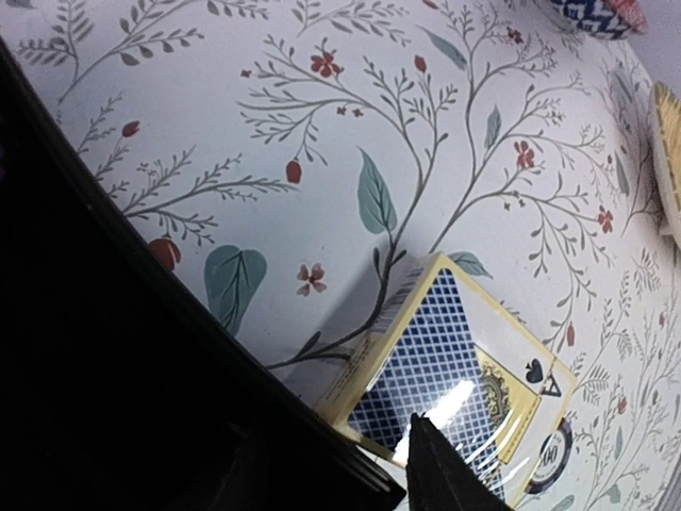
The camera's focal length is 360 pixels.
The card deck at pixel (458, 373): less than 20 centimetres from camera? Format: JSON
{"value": true}

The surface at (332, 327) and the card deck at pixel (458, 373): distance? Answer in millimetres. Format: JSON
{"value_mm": 44}

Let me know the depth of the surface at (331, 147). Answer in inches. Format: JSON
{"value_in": 5.1}

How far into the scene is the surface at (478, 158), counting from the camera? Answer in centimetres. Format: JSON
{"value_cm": 15.1}

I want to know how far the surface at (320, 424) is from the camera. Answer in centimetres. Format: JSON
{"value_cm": 8.2}

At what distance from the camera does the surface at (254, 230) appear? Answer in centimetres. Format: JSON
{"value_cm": 11.7}

